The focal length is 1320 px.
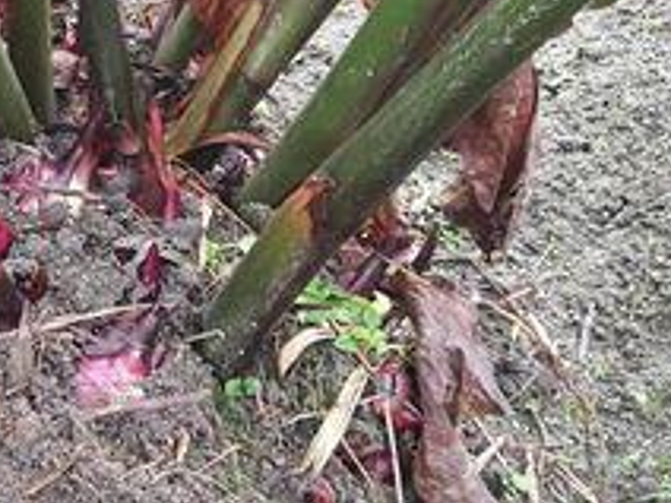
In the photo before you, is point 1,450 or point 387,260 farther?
point 387,260

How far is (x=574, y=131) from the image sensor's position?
154cm

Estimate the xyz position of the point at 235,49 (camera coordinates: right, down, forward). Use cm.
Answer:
(-8, -17, 111)

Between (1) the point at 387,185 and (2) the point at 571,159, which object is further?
(2) the point at 571,159

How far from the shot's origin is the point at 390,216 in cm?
111

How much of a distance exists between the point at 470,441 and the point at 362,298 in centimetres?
15

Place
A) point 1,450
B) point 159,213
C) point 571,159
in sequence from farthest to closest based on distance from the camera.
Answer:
point 571,159
point 159,213
point 1,450

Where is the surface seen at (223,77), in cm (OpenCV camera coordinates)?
(-9, -15, 112)

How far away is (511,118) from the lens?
1.02 m

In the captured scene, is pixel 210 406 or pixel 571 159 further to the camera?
pixel 571 159

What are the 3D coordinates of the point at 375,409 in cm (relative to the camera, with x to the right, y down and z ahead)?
(3, 12, 106)

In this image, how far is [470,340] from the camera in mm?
1075

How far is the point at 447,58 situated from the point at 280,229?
17cm

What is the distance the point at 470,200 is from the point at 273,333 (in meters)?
0.19

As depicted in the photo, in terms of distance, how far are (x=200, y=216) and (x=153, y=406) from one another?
0.21 m

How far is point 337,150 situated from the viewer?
36.7 inches

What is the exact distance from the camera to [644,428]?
4.12 ft

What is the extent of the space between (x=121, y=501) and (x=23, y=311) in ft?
0.50

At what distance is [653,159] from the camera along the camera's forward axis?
1497mm

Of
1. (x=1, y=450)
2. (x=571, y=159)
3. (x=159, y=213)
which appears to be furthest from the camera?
(x=571, y=159)

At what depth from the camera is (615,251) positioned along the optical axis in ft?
4.63

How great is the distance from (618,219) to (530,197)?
0.09 meters

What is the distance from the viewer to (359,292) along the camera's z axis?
1.08 m
